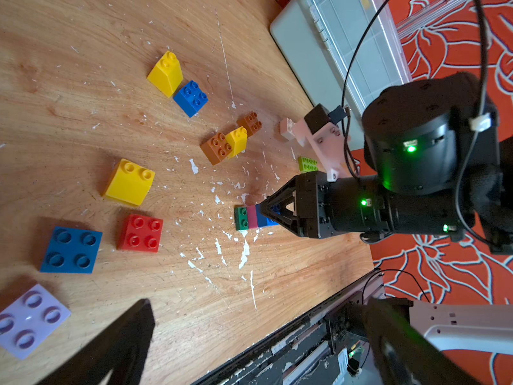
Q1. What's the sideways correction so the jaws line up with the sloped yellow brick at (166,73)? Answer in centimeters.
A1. 10.6 centimeters to the left

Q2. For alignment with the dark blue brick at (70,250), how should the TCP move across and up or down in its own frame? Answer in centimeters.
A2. 14.5 centimeters to the left, 2.9 centimeters down

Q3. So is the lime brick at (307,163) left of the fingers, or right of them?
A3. right

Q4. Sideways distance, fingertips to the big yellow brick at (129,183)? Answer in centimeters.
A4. 12.0 centimeters to the left

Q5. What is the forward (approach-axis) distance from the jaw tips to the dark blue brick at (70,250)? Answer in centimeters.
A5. roughly 6.6 centimeters

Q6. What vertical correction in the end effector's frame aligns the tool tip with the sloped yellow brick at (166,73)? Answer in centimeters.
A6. 8.5 centimeters up

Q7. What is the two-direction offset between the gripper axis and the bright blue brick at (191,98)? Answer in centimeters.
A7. 8.6 centimeters to the left, 5.6 centimeters up

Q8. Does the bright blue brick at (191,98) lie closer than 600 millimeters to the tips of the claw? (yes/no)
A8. yes

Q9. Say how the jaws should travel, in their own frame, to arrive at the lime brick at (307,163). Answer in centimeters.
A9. 11.6 centimeters to the right, 8.9 centimeters down, 39.5 centimeters forward

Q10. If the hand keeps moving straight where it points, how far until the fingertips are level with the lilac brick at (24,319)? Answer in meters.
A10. roughly 0.028 meters

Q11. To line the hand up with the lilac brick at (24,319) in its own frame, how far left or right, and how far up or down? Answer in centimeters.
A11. 15.6 centimeters to the left, 5.1 centimeters down

